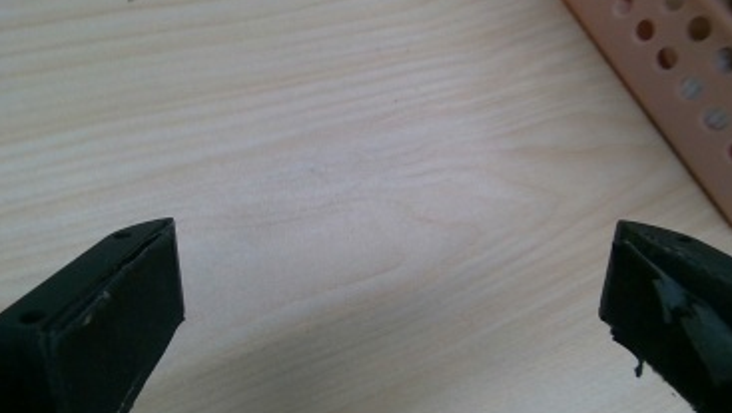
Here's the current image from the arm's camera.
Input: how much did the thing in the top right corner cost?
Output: Can't tell its price from a photo.
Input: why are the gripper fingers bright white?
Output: They aren't white, they're black or very dark.
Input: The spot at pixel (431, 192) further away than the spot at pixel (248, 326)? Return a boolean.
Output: true
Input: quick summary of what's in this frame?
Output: Two dark gripper fingers over a light wood-grain surface, with part of an orange-brown piece full of round holes in the top right corner.
